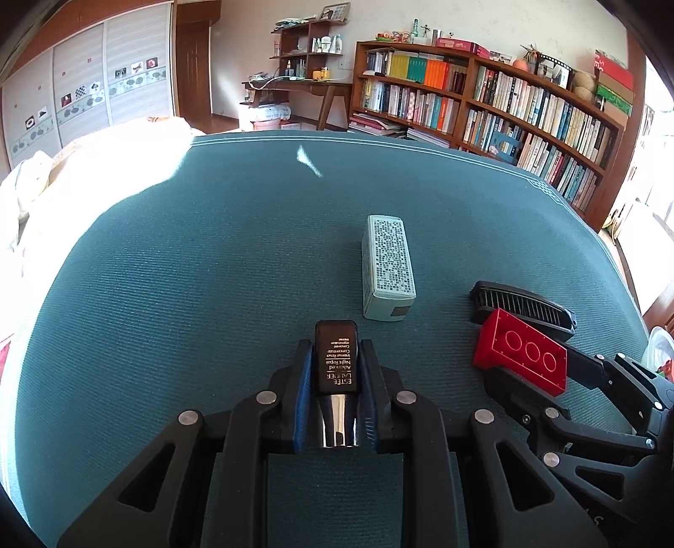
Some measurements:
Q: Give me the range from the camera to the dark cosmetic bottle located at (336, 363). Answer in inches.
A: Around 4.1 in.
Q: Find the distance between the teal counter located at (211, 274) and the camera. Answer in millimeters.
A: I'd say 150 mm.
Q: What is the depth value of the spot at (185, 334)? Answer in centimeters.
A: Looks like 12.1 cm.
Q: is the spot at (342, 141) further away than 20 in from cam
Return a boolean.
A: False
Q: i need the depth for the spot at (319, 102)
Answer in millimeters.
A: The camera is 1899 mm from the spot at (319, 102).
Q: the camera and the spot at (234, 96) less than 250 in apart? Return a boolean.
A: True
